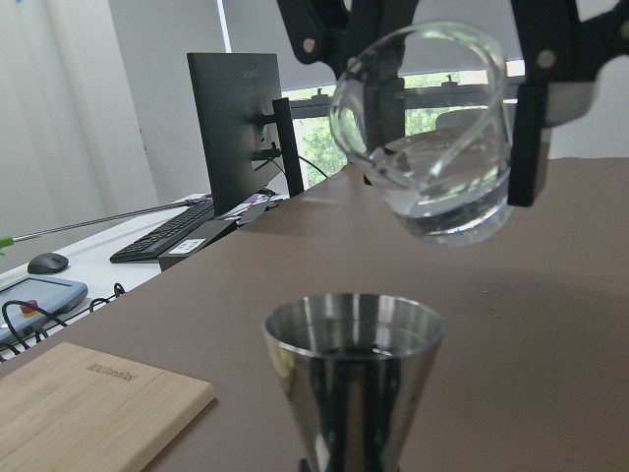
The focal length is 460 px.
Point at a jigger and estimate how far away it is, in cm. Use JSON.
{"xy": [364, 336], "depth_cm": 13.4}
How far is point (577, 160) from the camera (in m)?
1.085
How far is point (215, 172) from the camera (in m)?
0.910
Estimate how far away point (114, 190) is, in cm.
245.4
